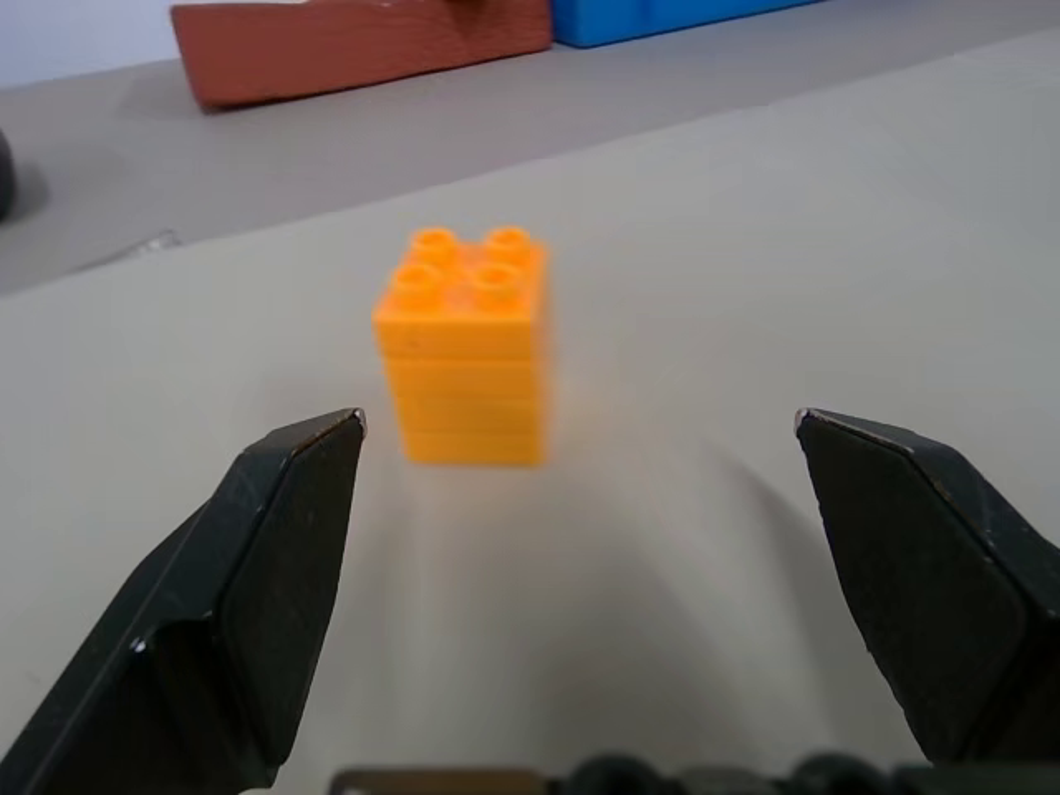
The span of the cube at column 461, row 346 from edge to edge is 3.0 centimeters.
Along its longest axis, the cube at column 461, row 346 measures 4.6 centimeters.
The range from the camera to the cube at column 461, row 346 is 11.9 centimeters.
